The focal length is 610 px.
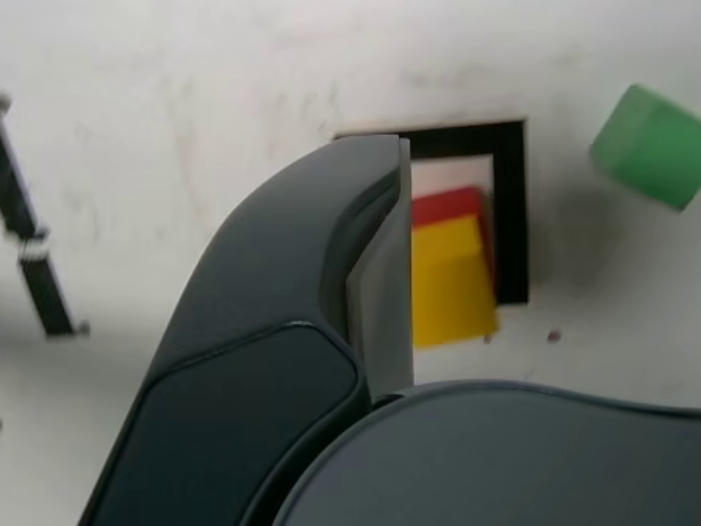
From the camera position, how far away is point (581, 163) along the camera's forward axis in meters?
0.304

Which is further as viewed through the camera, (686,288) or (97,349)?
(97,349)

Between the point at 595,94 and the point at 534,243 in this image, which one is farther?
the point at 534,243

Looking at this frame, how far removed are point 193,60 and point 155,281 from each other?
0.422ft

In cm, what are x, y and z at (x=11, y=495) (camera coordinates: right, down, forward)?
(-23.2, 15.9, 44.3)

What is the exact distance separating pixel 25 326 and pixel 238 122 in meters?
0.188

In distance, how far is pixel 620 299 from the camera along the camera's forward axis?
1.105 ft

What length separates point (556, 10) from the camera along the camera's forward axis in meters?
0.271

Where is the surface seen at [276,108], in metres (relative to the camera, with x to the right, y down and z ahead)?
(-0.037, -0.078, 0.306)

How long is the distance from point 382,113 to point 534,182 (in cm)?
8.7

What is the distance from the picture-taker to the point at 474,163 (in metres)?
0.310

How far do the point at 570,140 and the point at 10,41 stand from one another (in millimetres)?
282

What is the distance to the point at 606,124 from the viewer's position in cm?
29.2

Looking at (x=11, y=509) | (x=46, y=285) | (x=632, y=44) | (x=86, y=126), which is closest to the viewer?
(x=632, y=44)

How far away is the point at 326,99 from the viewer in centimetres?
30.1

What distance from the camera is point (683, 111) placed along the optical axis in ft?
0.848

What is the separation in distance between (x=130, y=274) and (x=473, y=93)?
21.5cm

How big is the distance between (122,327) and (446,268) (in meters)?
0.213

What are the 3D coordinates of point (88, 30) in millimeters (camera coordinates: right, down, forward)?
(-127, -113, 295)

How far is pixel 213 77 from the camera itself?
0.986ft

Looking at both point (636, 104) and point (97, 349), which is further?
point (97, 349)

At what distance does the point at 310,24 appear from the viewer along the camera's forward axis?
0.285 metres

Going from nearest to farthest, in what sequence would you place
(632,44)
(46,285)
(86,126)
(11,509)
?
(632,44) < (86,126) < (46,285) < (11,509)
